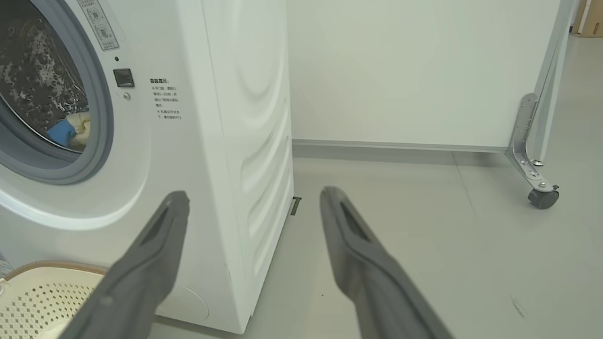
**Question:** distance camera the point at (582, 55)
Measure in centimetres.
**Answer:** 198.2 cm, roughly.

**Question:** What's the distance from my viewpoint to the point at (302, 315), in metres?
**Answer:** 0.638 m, roughly.

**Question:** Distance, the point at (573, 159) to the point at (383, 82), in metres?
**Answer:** approx 0.645 m

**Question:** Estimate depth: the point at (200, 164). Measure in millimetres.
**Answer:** 387 mm.

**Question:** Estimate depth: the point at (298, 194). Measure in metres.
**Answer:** Its depth is about 0.955 m.

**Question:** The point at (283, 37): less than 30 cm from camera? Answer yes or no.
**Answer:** No.

